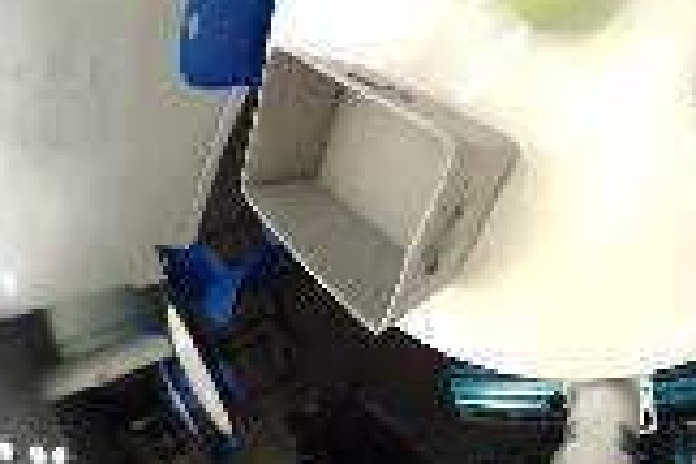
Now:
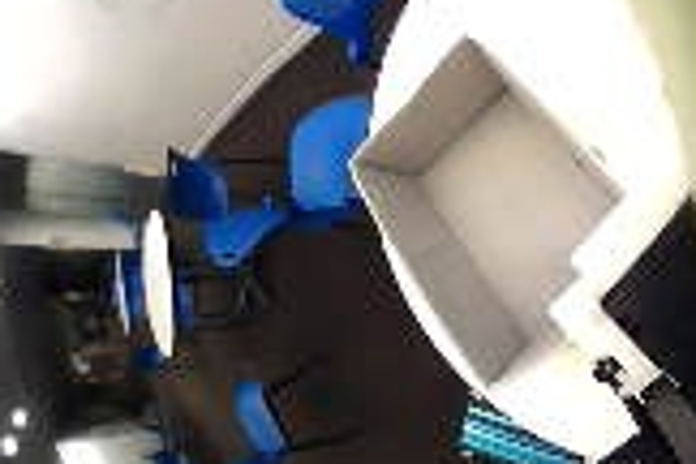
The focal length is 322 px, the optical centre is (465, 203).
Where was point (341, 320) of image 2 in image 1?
[366, 339]
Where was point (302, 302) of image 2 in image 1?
[329, 338]
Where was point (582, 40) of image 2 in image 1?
[394, 0]
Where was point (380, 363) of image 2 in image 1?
[413, 365]
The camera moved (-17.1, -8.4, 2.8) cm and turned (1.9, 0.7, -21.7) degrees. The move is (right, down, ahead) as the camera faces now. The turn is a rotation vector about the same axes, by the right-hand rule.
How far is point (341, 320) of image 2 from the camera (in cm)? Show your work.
In image 1: (366, 339)
Lens distortion: too large to triangulate
Estimated depth ≈ 176.4 cm
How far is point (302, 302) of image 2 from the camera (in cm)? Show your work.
In image 1: (329, 338)
Lens distortion: too large to triangulate
Estimated depth ≈ 194.1 cm
